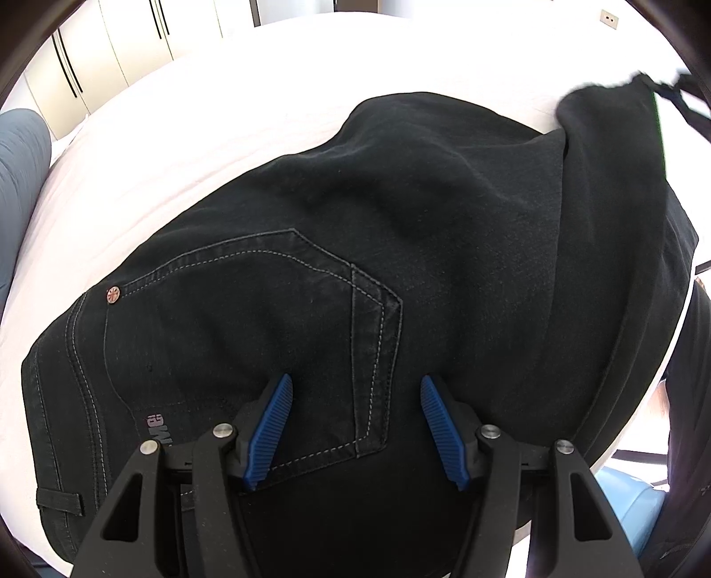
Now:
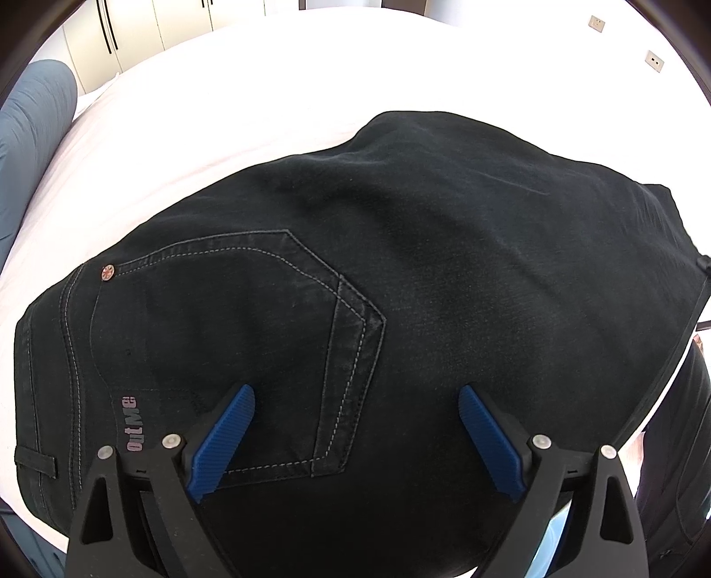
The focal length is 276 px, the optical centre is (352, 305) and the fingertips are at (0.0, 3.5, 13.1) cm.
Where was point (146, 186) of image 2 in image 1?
[139, 211]
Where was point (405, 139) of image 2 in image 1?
[385, 118]
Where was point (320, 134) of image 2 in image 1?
[303, 135]
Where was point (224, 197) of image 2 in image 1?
[222, 206]
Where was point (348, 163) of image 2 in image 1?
[337, 156]
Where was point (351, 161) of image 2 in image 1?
[340, 153]
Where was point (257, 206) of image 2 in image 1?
[258, 210]
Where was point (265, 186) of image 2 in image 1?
[263, 192]
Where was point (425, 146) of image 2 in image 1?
[406, 119]
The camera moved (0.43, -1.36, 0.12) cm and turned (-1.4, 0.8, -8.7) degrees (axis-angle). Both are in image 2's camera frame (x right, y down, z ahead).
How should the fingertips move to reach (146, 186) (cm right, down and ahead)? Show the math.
In image 1: (139, 211)
Lens distortion: too large to triangulate
Depth ≈ 18.3 cm
Right of the camera ≈ -19.2 cm
Down from the camera ≈ -11.1 cm
Offset = (right, down, depth) - fingertips = (-19.2, -11.1, 18.3) - (0.0, 3.5, 13.1) = (-19.2, -14.6, 5.2) cm
Between the fingers? no
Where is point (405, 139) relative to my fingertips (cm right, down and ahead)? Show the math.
In image 1: (385, 118)
Lens distortion: too large to triangulate
Depth ≈ 14.6 cm
Right of the camera ≈ 3.3 cm
Down from the camera ≈ -10.3 cm
Offset = (right, down, depth) - fingertips = (3.3, -10.3, 14.6) - (0.0, 3.5, 13.1) = (3.3, -13.8, 1.5) cm
Between the fingers? no
